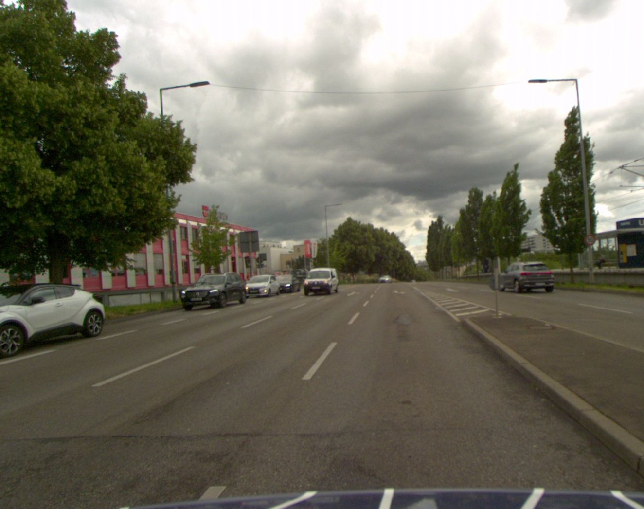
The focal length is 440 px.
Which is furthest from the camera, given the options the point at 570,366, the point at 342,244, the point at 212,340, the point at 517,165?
the point at 342,244

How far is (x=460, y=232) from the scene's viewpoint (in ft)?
174

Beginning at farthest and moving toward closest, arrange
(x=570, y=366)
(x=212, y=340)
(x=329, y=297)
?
1. (x=329, y=297)
2. (x=212, y=340)
3. (x=570, y=366)

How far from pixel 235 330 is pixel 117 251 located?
26.8 feet

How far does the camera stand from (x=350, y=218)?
77525mm

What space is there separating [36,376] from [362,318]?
8.47m

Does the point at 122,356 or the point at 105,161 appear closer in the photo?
the point at 122,356

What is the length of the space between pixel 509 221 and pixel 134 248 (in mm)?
26992

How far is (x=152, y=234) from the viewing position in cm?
2146

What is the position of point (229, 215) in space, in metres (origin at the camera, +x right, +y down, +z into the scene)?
(-10.85, -4.82, 58.10)

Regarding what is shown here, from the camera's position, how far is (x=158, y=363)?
29.2ft

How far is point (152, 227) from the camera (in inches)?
819

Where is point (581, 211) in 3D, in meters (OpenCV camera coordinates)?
(14.86, -2.47, 23.27)

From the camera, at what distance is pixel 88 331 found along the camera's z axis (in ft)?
41.4

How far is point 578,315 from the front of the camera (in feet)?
39.5

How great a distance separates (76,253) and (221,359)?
45.7 ft

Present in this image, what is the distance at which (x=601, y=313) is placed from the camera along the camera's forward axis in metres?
12.1

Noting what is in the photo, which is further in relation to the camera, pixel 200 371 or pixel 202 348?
pixel 202 348

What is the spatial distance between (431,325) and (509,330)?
2.69m

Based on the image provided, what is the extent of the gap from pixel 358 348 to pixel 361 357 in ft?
3.14

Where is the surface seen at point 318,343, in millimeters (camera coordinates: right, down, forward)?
(27, 1987, 9929)

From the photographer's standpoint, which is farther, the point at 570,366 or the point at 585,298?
the point at 585,298

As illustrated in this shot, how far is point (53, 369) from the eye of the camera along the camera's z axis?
904 centimetres
